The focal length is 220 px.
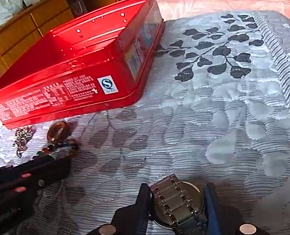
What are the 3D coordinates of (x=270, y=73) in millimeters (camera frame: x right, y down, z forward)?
(123, -47, 187)

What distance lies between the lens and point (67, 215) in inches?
6.04

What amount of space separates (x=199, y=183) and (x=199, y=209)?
34 mm

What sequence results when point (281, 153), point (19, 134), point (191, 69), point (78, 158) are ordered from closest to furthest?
point (281, 153), point (78, 158), point (191, 69), point (19, 134)

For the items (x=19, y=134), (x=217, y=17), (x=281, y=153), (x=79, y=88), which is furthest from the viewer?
(x=217, y=17)

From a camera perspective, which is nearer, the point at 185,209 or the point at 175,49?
the point at 185,209

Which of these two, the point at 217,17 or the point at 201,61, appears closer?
the point at 201,61

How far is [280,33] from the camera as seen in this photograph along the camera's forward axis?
23.9cm

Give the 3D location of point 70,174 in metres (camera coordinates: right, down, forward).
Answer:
(-0.068, 0.050, 0.184)

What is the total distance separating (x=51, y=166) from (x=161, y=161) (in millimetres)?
95

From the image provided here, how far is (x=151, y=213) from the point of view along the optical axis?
11.0cm

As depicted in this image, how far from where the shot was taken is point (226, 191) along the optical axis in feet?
0.406

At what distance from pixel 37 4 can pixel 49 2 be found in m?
0.111

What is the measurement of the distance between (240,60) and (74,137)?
0.199 metres

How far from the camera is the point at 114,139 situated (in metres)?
0.197

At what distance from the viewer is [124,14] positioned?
0.377 m

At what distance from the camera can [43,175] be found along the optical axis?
6.24 inches

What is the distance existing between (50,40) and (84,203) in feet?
1.286

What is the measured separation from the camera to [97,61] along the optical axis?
192 mm

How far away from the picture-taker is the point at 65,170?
0.183 meters

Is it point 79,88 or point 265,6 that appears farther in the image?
point 265,6

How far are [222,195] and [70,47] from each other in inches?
17.15

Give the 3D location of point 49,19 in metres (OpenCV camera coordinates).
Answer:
(-0.821, -0.817, 1.554)
